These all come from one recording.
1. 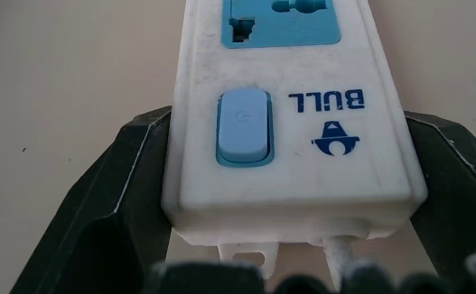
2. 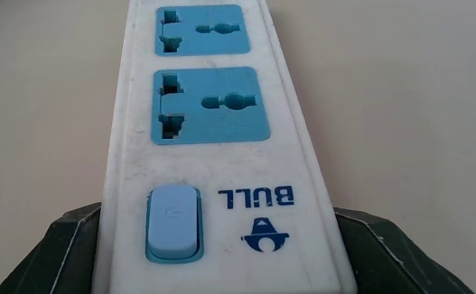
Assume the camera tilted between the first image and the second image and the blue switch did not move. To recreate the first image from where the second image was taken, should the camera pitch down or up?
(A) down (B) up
A
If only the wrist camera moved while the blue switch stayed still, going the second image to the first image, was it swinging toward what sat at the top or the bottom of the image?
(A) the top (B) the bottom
B
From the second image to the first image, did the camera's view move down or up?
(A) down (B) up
A
